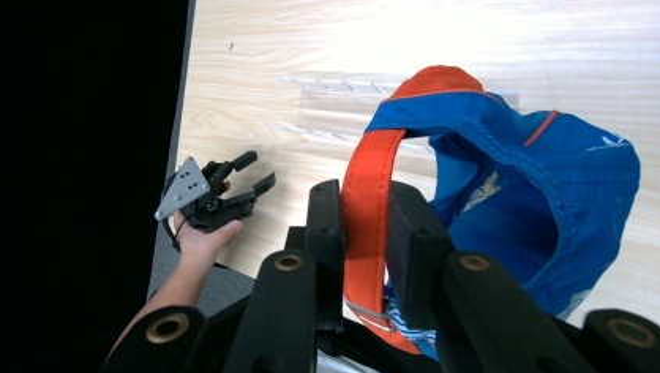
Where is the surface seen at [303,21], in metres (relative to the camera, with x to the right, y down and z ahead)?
(-0.039, -0.248, 0.514)

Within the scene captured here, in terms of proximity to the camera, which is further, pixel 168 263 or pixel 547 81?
pixel 168 263

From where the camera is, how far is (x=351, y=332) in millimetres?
496

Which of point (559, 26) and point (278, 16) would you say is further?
point (278, 16)

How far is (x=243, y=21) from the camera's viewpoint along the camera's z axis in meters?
0.573

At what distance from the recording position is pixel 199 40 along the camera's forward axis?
2.058ft

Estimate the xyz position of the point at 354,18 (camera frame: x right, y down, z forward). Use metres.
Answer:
(0.034, -0.232, 0.472)

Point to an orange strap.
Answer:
(368, 210)

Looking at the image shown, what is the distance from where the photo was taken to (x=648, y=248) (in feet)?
1.058

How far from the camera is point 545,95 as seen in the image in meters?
0.362

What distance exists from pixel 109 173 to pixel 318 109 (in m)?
0.804

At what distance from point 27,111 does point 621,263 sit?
114.9cm

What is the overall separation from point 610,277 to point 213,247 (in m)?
0.460

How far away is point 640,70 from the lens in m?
0.324

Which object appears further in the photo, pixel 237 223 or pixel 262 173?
pixel 262 173

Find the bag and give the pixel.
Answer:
(532,203)

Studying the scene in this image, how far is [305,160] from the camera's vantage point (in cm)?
51.6

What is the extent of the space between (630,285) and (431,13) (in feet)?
1.187

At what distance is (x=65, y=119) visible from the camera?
2.891ft
